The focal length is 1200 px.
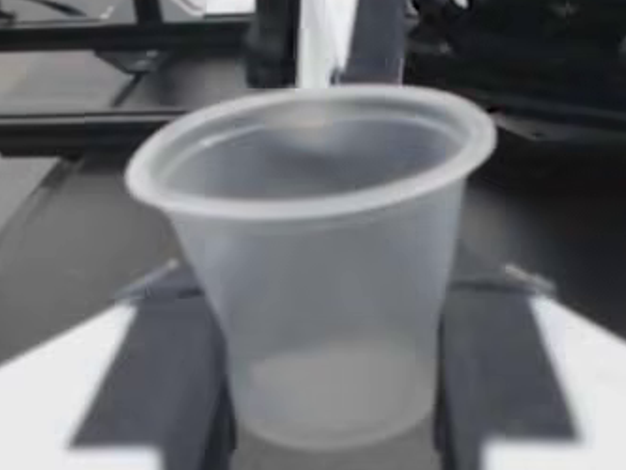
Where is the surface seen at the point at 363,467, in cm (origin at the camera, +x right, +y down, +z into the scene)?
(1.8, 8.4, 42.8)

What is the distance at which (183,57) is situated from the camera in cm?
86.2

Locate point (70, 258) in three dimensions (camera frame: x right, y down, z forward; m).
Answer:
(-0.122, 0.012, 0.605)

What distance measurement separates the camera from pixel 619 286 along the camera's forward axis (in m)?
0.534

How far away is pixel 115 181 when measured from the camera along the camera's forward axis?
688mm

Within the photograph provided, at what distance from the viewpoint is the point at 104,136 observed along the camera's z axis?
0.731 metres

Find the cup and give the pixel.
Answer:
(316, 269)

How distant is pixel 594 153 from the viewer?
0.634 meters

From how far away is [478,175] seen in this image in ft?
2.110

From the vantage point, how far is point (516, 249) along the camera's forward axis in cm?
57.3

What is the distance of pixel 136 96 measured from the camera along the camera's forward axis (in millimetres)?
803
